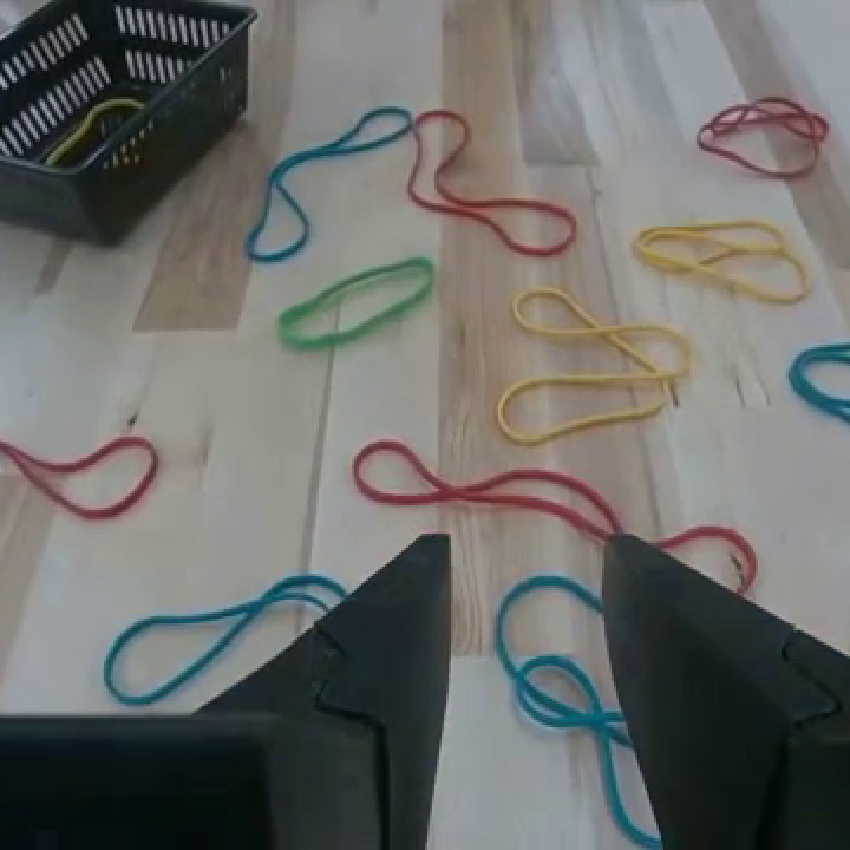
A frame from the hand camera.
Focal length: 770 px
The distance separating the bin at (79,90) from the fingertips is 0.43 meters.
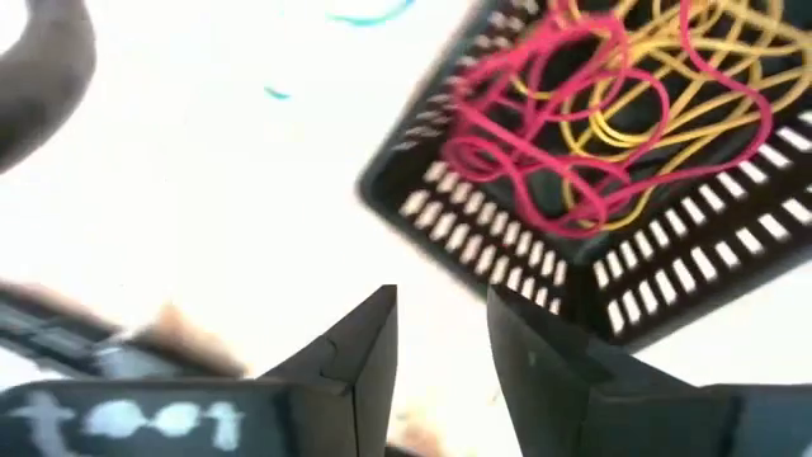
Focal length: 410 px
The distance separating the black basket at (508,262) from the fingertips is 0.06 meters.
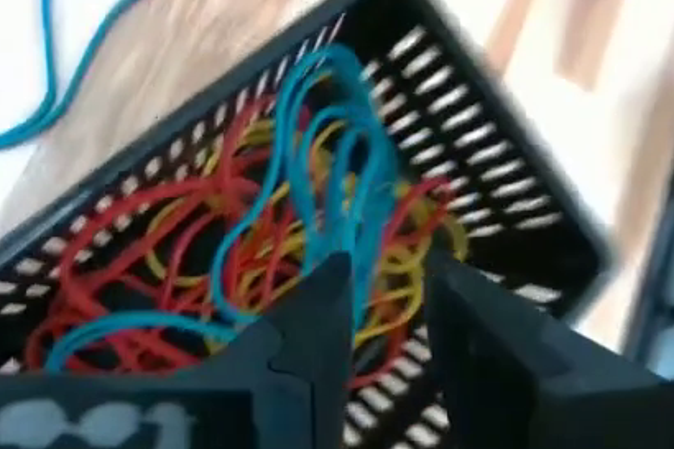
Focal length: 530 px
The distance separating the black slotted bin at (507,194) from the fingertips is 0.07 meters.
